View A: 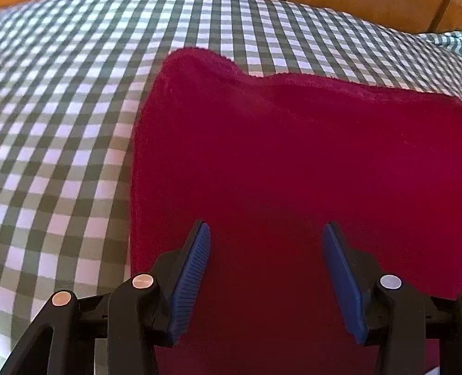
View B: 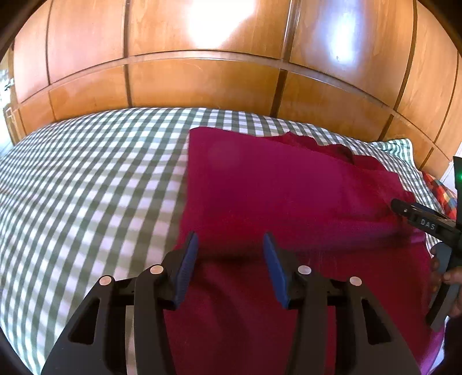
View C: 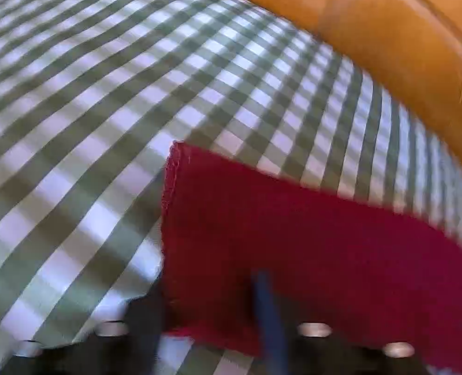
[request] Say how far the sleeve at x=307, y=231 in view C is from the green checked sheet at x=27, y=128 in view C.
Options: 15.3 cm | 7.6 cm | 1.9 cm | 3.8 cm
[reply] 15.3 cm
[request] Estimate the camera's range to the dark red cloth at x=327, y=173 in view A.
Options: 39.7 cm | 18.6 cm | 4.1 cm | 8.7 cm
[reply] 18.6 cm
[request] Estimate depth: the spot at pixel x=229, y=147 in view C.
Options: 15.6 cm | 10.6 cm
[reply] 15.6 cm
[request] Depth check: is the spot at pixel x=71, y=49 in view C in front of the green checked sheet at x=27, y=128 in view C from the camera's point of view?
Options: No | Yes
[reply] No
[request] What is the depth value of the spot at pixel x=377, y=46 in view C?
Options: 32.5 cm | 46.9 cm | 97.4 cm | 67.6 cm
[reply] 32.5 cm
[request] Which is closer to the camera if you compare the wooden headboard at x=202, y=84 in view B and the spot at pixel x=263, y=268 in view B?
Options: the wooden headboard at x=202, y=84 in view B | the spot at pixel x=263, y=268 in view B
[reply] the spot at pixel x=263, y=268 in view B
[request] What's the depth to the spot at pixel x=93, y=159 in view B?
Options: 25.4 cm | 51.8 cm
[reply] 25.4 cm
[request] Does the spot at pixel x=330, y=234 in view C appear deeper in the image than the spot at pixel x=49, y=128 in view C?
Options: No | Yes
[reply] Yes
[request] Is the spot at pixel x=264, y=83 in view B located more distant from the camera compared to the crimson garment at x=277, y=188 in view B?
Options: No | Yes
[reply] Yes
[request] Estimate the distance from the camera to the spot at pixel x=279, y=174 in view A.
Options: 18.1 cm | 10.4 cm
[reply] 18.1 cm
